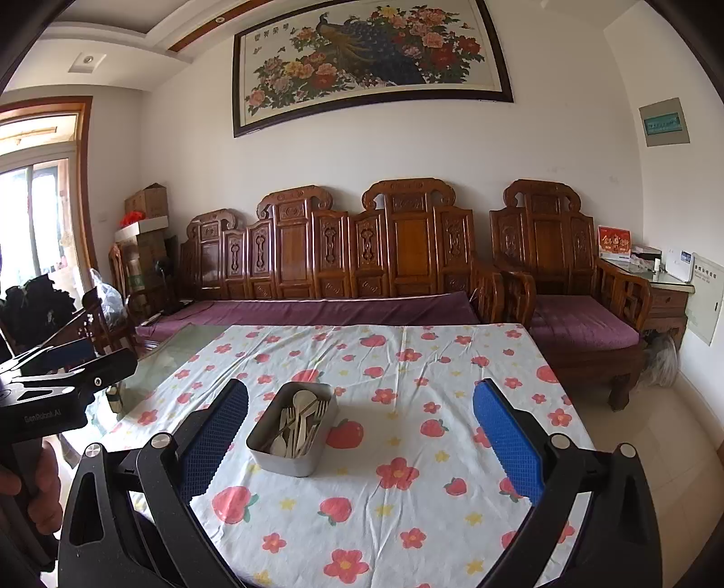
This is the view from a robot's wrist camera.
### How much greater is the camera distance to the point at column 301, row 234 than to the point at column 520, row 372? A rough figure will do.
The point at column 301, row 234 is farther by 3 ft.

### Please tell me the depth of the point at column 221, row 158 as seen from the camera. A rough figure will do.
It's 5 ft away.

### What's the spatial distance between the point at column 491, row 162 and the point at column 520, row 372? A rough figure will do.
Around 4 ft, point to point.

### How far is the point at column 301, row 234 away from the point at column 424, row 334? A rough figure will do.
Somewhere around 4 ft.

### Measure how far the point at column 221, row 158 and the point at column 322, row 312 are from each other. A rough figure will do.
It's about 5 ft.

